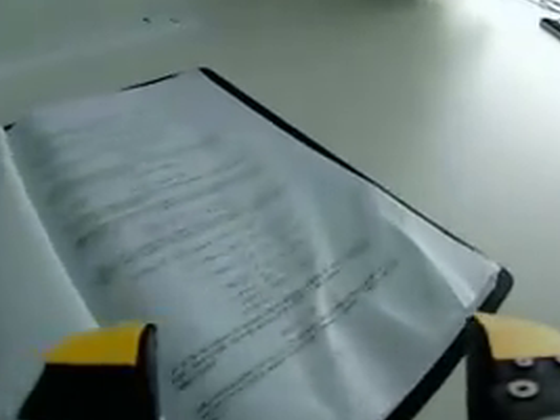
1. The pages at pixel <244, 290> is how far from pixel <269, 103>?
Approximately 198 millimetres.
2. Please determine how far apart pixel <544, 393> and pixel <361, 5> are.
Approximately 654 millimetres.
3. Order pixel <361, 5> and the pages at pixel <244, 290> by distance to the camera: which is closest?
The pages at pixel <244, 290>.
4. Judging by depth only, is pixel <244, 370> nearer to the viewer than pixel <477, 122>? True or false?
True.
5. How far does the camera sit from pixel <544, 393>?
Approximately 71 millimetres.
